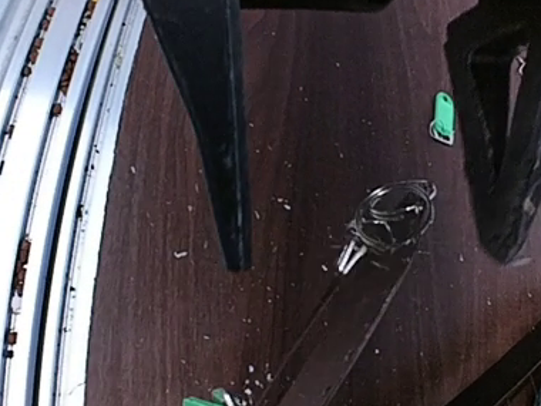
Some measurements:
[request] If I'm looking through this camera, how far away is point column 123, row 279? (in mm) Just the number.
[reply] 289
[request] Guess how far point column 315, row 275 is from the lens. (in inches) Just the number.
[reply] 13.2
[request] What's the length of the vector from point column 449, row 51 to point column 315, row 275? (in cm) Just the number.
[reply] 21.6
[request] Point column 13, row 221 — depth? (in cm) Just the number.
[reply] 27.4
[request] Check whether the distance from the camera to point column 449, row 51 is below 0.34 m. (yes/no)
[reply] yes
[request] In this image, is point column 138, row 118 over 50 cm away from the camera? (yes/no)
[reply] no
